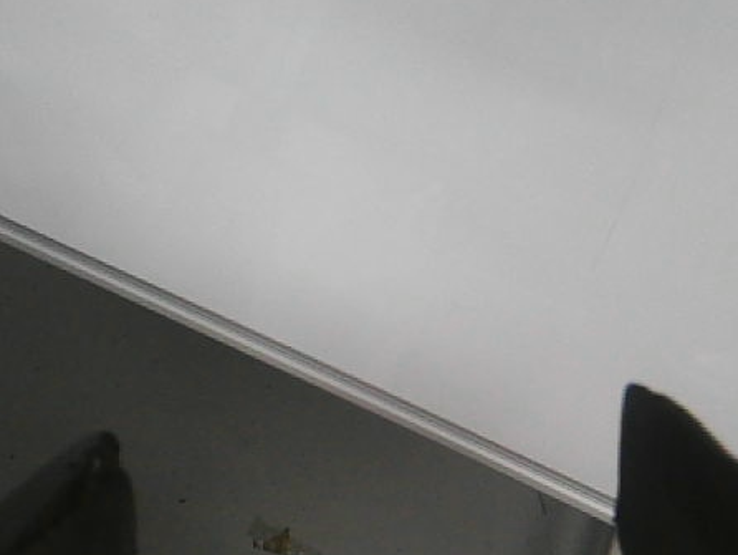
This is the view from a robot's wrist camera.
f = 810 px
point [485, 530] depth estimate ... 1146 mm
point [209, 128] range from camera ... 399 mm
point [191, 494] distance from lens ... 1127 mm
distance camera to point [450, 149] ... 364 mm
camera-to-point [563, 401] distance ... 425 mm
